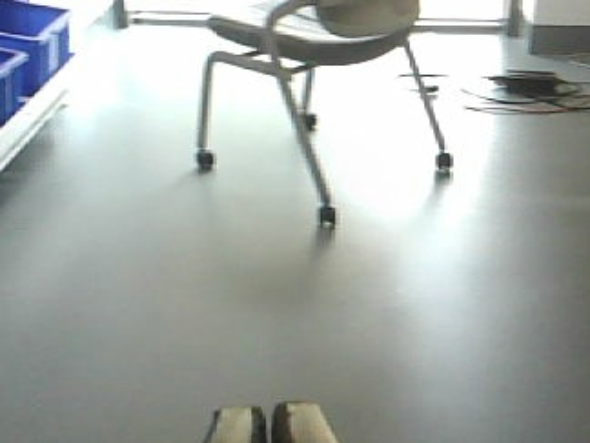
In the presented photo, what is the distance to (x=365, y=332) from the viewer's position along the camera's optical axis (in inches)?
72.92

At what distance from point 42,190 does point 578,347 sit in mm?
1466

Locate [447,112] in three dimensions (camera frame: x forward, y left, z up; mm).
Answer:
(2948, -489, 353)

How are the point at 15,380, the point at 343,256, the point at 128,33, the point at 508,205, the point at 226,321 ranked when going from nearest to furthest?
the point at 15,380 → the point at 226,321 → the point at 343,256 → the point at 508,205 → the point at 128,33

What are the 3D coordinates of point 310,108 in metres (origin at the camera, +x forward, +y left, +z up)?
(3.000, -0.050, 0.374)

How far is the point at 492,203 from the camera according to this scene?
2.358 meters

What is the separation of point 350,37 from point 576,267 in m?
0.761

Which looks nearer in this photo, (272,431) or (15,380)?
(272,431)

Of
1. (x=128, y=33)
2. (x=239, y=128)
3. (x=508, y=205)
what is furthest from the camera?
(x=128, y=33)

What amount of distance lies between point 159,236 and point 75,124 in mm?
862

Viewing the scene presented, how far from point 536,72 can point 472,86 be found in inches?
9.98

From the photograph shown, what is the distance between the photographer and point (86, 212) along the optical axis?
2.361 m

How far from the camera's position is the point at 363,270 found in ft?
6.800

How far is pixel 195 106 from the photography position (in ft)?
9.992

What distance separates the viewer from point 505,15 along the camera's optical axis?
3813mm

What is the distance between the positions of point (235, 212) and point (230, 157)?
0.347 meters

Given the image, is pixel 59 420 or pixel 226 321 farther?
pixel 226 321

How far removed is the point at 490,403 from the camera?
1642 mm

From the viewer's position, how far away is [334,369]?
174.1 cm

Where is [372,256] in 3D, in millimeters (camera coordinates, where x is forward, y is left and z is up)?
(2131, -181, -82)

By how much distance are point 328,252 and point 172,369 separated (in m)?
0.553

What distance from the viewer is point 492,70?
3322mm
